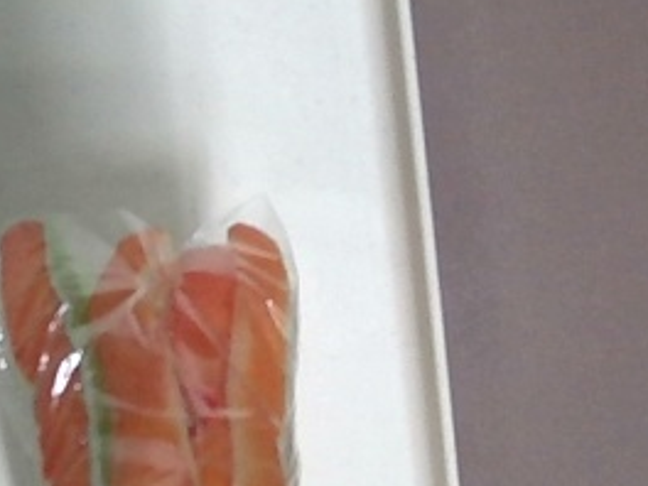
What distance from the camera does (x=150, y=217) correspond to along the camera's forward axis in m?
0.251

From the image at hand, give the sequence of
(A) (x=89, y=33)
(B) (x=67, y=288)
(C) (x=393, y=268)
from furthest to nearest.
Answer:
(C) (x=393, y=268)
(A) (x=89, y=33)
(B) (x=67, y=288)

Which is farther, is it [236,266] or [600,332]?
[600,332]

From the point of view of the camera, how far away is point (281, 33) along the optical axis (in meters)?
0.250

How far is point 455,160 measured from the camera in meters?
0.267

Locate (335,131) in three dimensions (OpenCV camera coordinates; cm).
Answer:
(0.2, -3.0, 25.7)

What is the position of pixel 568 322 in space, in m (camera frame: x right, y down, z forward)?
(0.070, 0.023, 0.282)

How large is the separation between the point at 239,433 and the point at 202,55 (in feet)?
0.463

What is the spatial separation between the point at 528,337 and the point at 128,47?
0.140m

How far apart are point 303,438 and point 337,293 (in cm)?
4.3

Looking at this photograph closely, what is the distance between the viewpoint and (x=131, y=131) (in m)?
0.246

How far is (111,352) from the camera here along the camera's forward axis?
0.136 metres

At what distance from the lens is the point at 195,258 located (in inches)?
6.23

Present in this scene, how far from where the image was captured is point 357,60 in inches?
10.03

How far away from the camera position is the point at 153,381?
0.435 ft

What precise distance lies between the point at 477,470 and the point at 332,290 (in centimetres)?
7.1

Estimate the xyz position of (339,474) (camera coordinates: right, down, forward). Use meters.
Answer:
(0.004, 0.066, 0.274)

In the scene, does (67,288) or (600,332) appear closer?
(67,288)

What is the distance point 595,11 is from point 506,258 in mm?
73

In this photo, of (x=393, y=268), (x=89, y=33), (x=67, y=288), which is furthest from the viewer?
(x=393, y=268)

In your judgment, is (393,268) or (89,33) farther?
(393,268)

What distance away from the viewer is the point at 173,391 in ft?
0.432

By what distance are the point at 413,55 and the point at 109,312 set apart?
0.140m
